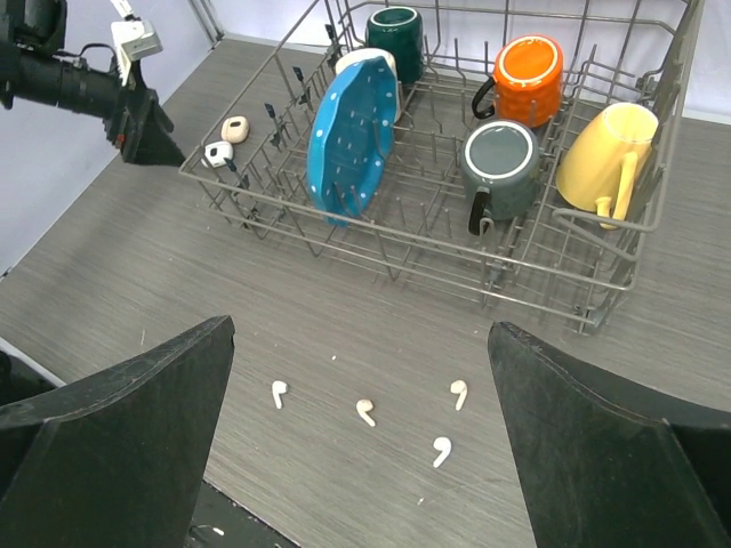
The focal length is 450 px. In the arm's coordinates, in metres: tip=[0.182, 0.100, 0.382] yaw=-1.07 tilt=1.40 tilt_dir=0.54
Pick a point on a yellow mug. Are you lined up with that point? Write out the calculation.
Yellow mug: at (600, 168)
Spot straight below the gripper: (435, 466)
Error right in the picture ≈ 0.199 m
Error up in the picture ≈ 0.273 m
Picture right, in the arm's axes = (cos(yaw), sin(yaw)) = (cos(-1.07), sin(-1.07)) = (0.480, -0.877)
Picture up, in the arm's axes = (-sin(yaw), cos(yaw)) = (0.877, 0.480)
Move = error right · picture right + error up · picture up = 0.199 · (0.480, -0.877) + 0.273 · (0.877, 0.480) = (0.335, -0.043) m
New position = tip + move = (0.182, 0.100) + (0.335, -0.043) = (0.517, 0.057) m
Length of the move = √(0.335² + (-0.043)²) = 0.338 m
Lined up (within 0.02 m)? 0.338 ≥ 0.02, so no
